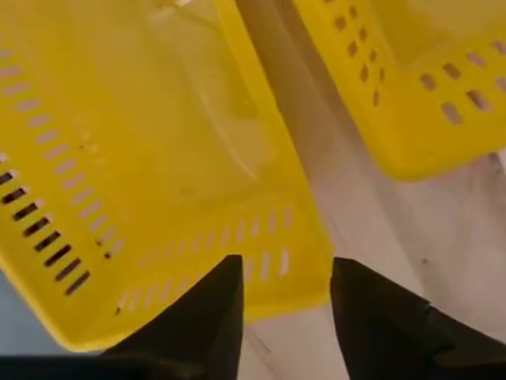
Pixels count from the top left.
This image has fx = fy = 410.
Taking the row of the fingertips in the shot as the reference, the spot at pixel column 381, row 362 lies below it.
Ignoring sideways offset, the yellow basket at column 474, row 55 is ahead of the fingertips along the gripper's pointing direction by 3.1 cm.
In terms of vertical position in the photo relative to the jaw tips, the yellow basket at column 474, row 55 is further up.
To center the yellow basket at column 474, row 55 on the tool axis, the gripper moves 5.5 cm to the right and 5.4 cm up.
